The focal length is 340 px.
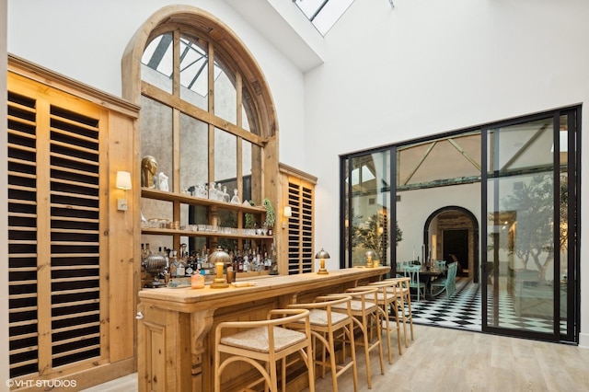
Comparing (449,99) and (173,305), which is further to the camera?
(449,99)

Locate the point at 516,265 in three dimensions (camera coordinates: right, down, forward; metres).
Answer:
(2.99, 0.93, 4.53)

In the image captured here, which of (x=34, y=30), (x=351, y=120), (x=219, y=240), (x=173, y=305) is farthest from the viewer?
(x=351, y=120)

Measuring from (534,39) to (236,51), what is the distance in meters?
4.15

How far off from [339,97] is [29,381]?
5815 mm

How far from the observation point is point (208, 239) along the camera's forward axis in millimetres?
4707

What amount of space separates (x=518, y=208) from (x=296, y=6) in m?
4.71

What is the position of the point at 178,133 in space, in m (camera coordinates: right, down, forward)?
(-1.49, -0.80, 4.33)

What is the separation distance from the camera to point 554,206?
169 inches

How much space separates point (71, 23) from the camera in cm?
323

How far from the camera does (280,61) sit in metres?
6.32

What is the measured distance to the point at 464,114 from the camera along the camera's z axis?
16.4 ft

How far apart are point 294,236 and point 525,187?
3.55m

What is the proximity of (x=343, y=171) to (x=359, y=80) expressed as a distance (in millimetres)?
1683

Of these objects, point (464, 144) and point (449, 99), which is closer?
point (449, 99)

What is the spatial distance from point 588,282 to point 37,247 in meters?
5.77

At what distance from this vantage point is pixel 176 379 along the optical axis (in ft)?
6.96

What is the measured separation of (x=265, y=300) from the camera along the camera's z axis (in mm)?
2791

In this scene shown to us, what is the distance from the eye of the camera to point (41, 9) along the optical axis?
302cm

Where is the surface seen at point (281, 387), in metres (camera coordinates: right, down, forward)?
(-0.11, 1.56, 2.74)

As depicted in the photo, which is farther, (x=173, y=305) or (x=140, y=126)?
(x=140, y=126)

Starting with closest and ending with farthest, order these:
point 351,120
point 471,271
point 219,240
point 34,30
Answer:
point 34,30 < point 219,240 < point 351,120 < point 471,271

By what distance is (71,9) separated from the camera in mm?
3238
